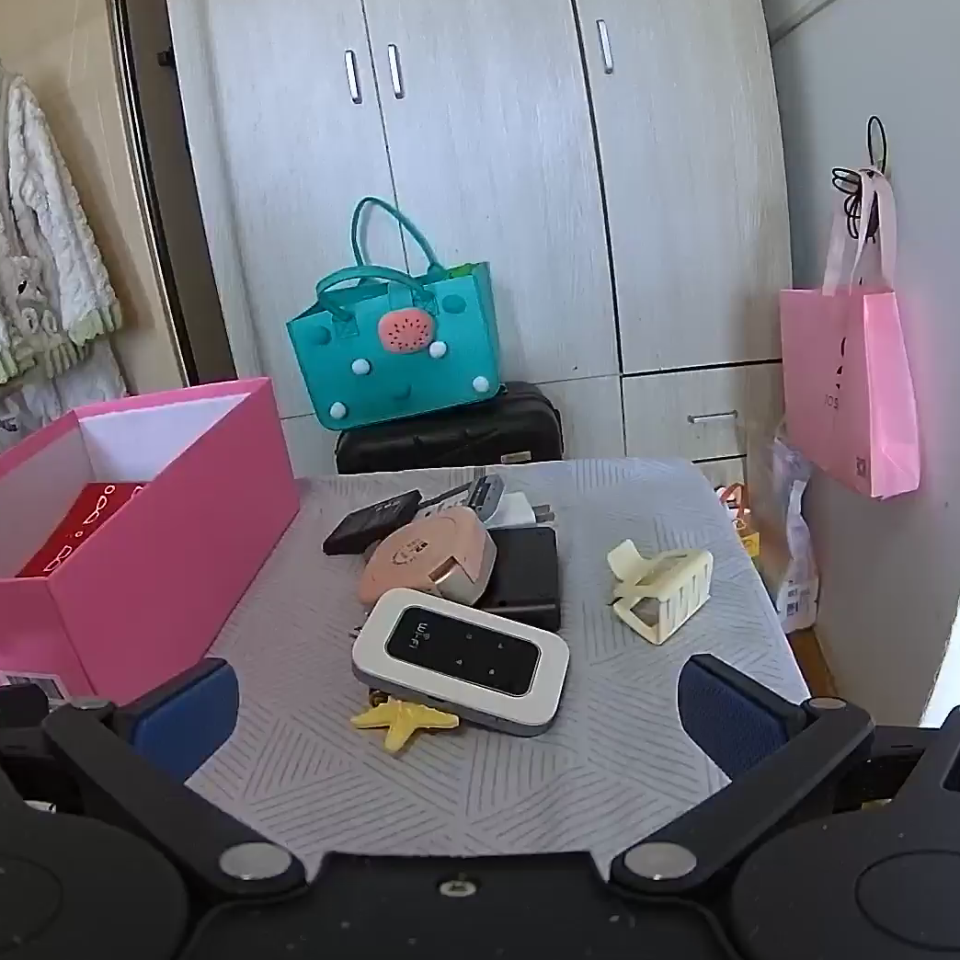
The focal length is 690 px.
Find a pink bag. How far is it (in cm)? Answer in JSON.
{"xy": [844, 363], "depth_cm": 82.4}
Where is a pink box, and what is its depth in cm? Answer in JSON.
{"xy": [144, 596], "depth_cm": 31.7}
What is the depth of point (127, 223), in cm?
118.3
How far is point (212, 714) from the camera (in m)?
0.114
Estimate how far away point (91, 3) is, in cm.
97.6
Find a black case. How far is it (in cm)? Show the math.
Pixel: (518, 426)
Opposite edges: (340, 435), (560, 419)
Span in pixels = sqrt((560 - 340)**2 + (435 - 419)**2) = 221 px
Actual span ~ 34.7 cm
Depth = focal length * actual span / span in pixels = 690 * 34.7 / 221 = 108.3 cm
